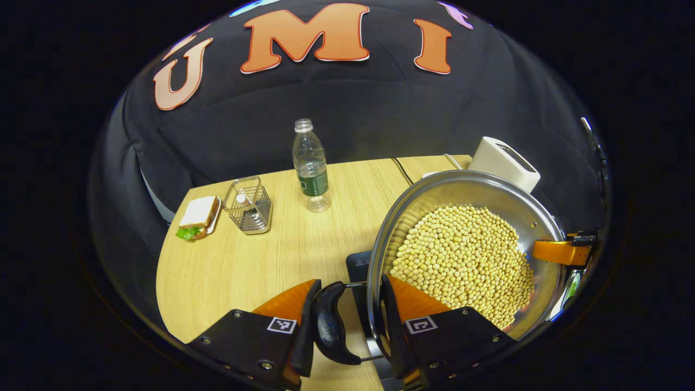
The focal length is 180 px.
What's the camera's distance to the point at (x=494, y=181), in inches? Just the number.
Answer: 7.1
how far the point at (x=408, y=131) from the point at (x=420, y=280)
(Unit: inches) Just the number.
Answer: 19.2
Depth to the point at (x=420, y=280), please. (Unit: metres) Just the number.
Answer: 0.154
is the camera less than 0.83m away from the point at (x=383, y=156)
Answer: Yes.
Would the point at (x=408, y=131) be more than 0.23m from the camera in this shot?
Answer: Yes.
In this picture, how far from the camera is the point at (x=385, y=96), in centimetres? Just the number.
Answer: 39.3
